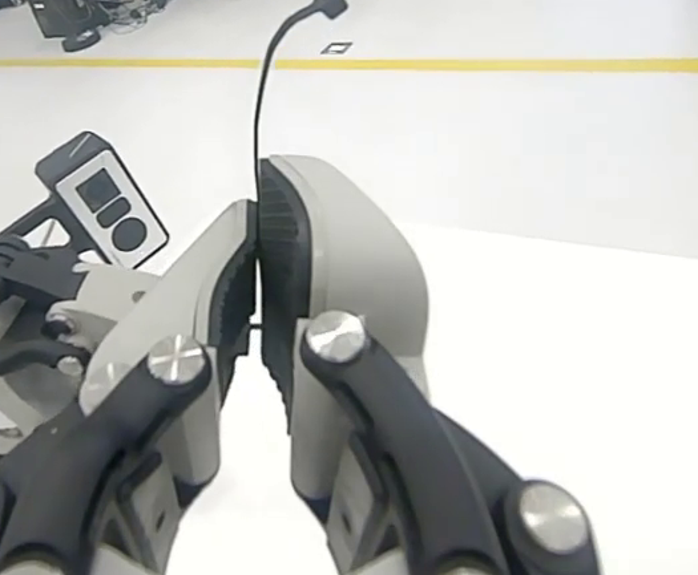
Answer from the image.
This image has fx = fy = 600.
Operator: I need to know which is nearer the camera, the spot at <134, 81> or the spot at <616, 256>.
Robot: The spot at <616, 256>
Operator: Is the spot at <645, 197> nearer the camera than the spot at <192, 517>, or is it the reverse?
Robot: The spot at <192, 517>
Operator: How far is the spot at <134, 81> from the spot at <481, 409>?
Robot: Roughly 2.78 m
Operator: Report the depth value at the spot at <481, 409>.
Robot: Roughly 0.48 m
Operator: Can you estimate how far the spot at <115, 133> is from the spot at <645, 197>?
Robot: Roughly 1.95 m
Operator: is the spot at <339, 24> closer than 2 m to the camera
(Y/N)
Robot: N
